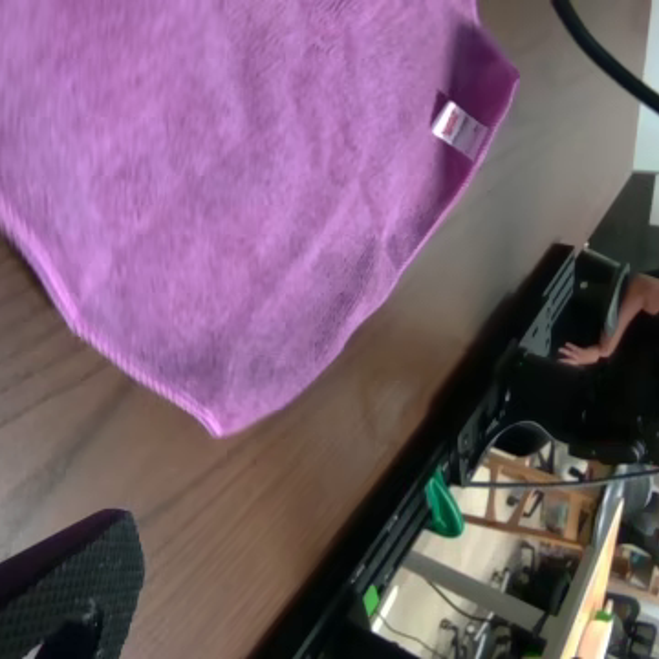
fingertips → the small white tag @ (458, 129)	30 centimetres
the purple microfibre cloth @ (202, 158) ahead of fingertips along the approach axis	15 centimetres
the purple microfibre cloth @ (202, 158) L-R distance from jaws	left: 8 centimetres
Wrist-cam up/down from the gripper axis toward the purple microfibre cloth @ (202, 158)	up
